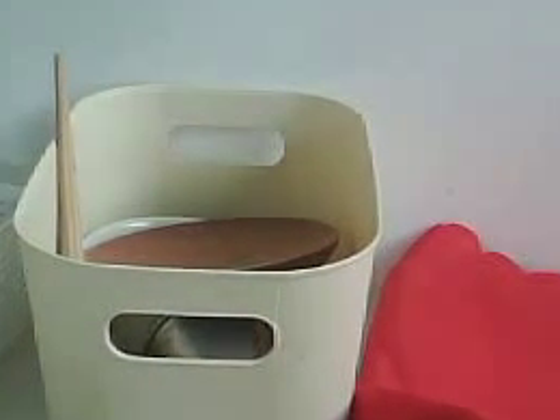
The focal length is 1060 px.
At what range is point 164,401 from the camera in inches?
19.85

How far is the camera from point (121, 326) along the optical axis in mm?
542

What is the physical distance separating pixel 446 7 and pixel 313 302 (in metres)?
0.25

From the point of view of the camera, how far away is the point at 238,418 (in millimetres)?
508

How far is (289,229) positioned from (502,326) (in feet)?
0.50

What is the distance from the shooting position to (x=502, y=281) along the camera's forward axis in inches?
27.54

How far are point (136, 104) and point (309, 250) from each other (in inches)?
6.93

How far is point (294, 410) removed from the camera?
51.0cm

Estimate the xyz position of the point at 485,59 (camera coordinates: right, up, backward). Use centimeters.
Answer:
(12.8, 9.3, -66.4)

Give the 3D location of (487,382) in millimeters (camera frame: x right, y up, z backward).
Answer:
(122, -101, -613)

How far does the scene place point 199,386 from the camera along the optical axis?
0.50 metres

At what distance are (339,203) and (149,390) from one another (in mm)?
207

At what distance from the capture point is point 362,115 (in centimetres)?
64.6

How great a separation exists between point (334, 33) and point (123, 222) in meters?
0.18

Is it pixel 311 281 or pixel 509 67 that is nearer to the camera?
pixel 311 281

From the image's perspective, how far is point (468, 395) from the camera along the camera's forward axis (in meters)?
0.59

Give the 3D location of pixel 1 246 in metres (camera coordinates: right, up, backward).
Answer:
(-0.161, -0.022, -0.621)

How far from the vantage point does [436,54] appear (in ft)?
2.18

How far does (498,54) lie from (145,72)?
0.732ft
